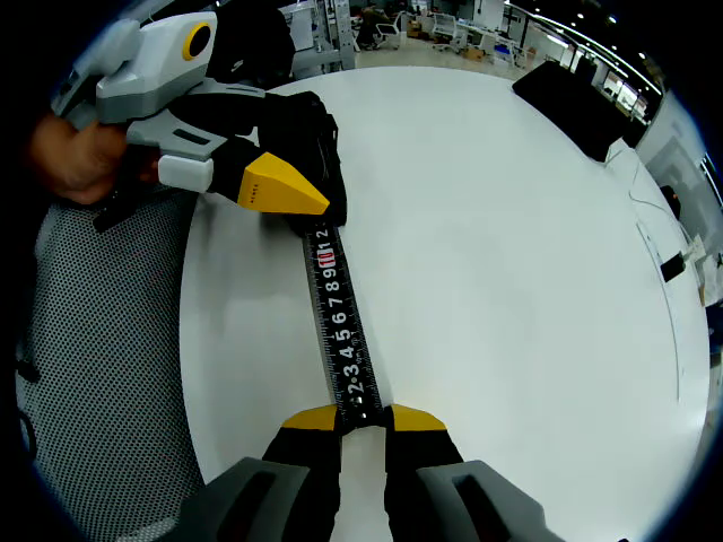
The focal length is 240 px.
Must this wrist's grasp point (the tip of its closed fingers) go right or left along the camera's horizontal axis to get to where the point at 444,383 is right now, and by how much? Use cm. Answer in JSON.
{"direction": "right", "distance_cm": 4.4}

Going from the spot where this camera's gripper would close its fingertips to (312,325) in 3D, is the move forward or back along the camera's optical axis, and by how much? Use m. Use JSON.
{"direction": "forward", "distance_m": 0.022}

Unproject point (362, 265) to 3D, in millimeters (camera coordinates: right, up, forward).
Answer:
(-2, 14, 160)

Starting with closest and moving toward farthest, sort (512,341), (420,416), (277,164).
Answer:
(420,416) → (277,164) → (512,341)

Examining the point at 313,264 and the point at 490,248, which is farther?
the point at 490,248

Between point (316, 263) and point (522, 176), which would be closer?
point (316, 263)

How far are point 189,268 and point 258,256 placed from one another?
0.243 feet

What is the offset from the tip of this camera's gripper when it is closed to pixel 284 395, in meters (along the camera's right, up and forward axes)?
(-0.054, -0.006, 0.006)

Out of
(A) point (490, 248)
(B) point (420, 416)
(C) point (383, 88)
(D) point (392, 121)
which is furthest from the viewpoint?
(C) point (383, 88)

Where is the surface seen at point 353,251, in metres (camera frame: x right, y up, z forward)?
(-0.008, 0.025, 0.164)

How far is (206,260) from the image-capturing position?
6.73 inches

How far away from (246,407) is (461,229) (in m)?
0.197

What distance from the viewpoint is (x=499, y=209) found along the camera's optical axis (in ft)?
0.566

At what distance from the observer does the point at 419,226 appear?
0.554 ft

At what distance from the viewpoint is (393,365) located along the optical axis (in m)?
0.136

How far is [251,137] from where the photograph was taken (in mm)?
242

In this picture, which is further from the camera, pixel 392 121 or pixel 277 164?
pixel 392 121

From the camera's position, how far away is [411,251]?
16.2cm

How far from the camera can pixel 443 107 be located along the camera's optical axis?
0.775 ft

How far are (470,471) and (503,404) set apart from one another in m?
0.097

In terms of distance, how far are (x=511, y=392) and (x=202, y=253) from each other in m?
0.262

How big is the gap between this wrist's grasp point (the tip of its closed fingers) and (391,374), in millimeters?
18

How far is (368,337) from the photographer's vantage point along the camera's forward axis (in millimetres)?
143

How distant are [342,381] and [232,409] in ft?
0.291

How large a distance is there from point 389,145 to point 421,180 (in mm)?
58

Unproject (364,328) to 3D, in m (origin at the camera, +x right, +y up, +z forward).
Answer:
(0.000, -0.025, 0.145)

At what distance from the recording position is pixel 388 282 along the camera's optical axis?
154mm
